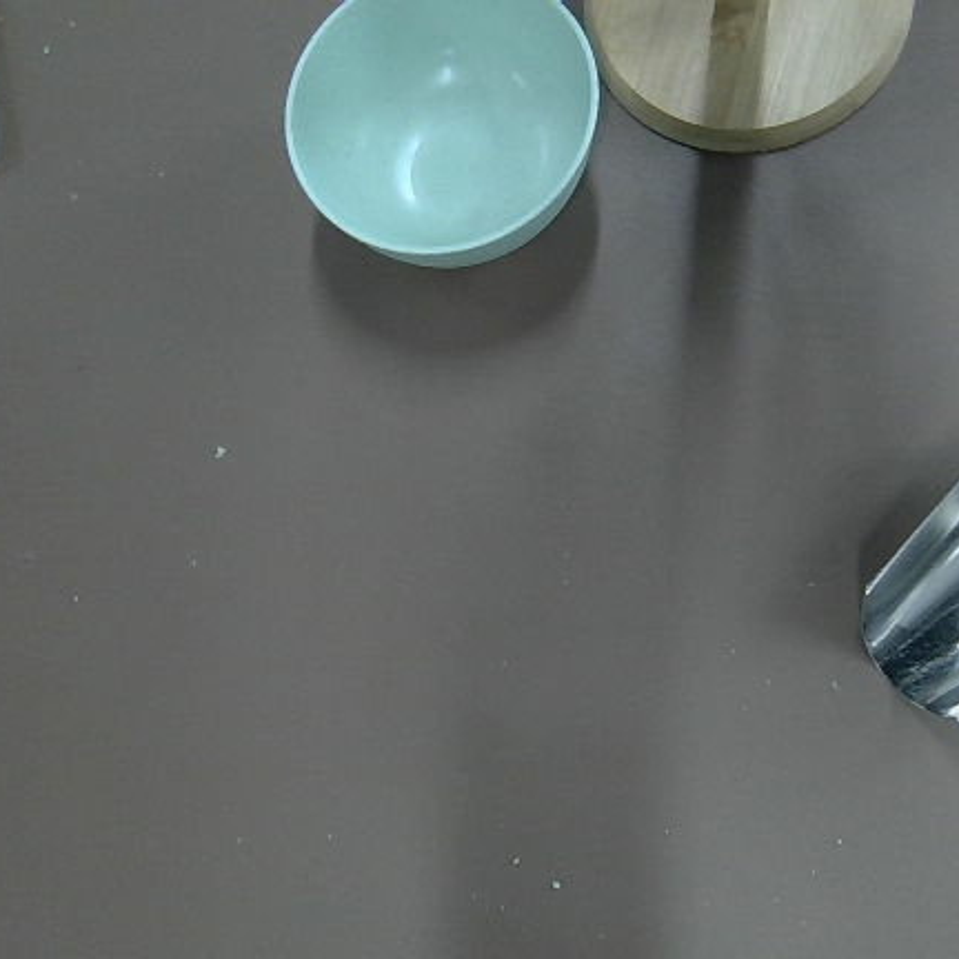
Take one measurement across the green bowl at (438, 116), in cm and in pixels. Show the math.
Physical size ≈ 13.0 cm
Edge pixels: (287, 133), (591, 133)
Apparent size = 591 − 287 = 304 px
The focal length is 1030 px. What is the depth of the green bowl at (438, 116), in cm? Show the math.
Depth = focal length × physical size / apparent size = 1030 × 13.0 / 304 = 44.0 cm
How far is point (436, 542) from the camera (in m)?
0.460
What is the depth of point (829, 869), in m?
0.418
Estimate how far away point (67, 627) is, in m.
0.475
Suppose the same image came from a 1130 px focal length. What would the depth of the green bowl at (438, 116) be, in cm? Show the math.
Depth = focal length × physical size / apparent size = 1130 × 13.0 / 304 = 48.3 cm
